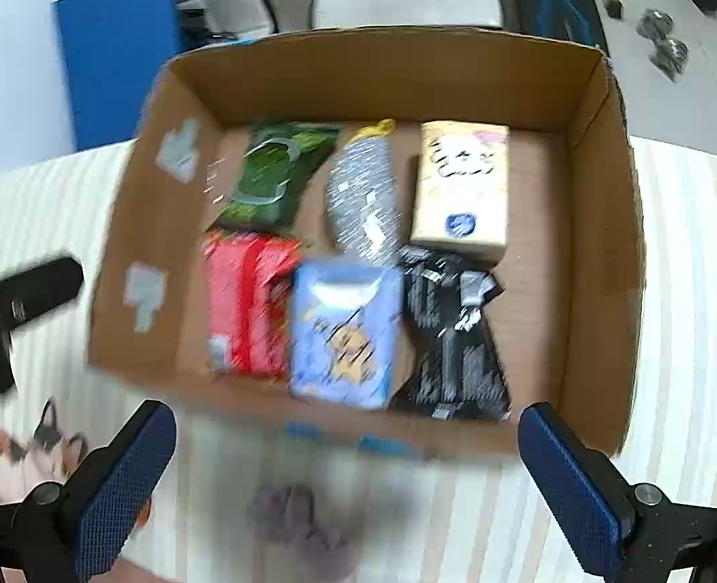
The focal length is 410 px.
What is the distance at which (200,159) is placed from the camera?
335 mm

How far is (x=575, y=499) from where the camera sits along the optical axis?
0.073 m

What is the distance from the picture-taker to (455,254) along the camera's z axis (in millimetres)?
271

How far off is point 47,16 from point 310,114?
2.530ft

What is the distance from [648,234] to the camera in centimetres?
26.6

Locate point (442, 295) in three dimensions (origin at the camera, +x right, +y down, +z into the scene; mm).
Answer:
(55, 3, 267)

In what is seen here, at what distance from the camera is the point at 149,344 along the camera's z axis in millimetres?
295

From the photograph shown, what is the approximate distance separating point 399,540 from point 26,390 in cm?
41.9

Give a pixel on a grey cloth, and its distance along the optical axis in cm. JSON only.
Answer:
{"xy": [305, 525], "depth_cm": 26.7}

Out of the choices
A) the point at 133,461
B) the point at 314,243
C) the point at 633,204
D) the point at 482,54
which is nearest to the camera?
the point at 133,461

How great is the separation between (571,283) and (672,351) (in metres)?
0.102

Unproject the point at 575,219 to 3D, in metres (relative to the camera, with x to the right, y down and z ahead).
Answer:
(0.157, -0.051, 0.266)

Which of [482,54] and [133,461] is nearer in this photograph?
[133,461]

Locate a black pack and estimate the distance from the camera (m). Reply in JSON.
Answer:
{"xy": [453, 344], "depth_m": 0.262}

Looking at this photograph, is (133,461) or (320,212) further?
(320,212)

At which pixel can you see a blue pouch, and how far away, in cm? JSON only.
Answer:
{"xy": [346, 344], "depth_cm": 26.3}

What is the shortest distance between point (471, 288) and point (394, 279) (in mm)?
52

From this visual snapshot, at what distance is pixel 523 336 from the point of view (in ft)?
0.880

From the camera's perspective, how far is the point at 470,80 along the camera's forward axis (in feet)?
0.863

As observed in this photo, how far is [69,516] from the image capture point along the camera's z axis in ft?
0.183

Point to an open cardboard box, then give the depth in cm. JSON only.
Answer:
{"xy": [597, 261], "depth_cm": 22.8}

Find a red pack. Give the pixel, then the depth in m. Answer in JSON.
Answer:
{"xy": [245, 304], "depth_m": 0.285}
